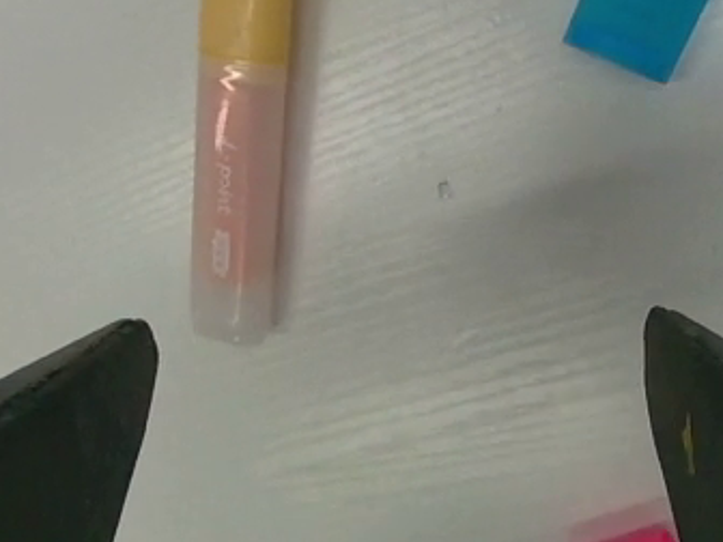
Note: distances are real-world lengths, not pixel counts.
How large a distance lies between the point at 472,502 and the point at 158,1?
0.163 meters

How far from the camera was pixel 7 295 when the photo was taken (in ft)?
0.909

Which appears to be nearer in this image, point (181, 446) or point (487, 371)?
point (487, 371)

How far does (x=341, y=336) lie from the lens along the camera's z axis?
23.9 centimetres

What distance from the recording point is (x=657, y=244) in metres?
0.203

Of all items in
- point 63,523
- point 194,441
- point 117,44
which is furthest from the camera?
point 194,441

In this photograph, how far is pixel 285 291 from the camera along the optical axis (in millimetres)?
242

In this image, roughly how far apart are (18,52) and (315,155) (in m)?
0.098

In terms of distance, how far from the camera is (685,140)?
19.5 centimetres

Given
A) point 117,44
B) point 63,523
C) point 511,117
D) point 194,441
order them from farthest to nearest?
point 194,441 → point 117,44 → point 511,117 → point 63,523

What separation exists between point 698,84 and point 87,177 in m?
0.172

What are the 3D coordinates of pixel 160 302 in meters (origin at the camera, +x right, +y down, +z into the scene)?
(-0.059, 0.009, 0.257)

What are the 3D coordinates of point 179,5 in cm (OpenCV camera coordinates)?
(-4.9, -7.2, 23.2)

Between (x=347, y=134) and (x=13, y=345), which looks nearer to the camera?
(x=347, y=134)

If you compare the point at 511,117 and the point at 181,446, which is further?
the point at 181,446

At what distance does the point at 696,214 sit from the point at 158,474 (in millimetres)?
179

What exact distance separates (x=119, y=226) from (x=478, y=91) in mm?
115

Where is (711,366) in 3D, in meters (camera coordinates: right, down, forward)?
(0.047, 0.013, 0.111)

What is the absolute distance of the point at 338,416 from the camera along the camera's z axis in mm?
245

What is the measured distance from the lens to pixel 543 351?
0.720ft

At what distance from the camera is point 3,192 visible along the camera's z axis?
0.878 feet

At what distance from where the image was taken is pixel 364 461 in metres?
0.246

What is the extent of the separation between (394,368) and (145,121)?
0.326ft
